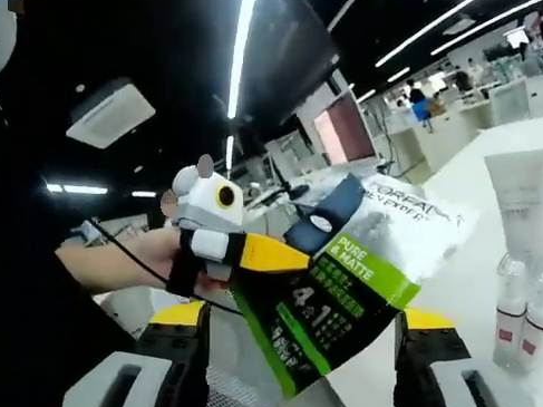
### Find the distance between point (300, 367) and the camera.
5.0 inches from the camera.

### Of point (374, 67) and the green-and-silver sachet at (362, 283), which one is farther from the camera?
Point (374, 67) is deeper.

### Estimate the true distance between point (423, 86) and the green-and-silver sachet at (362, 283).
Approximately 213.6 inches.

### Which is closer to where the photo was taken from, point (423, 86) or point (388, 364)?
Pretty sure it's point (388, 364).

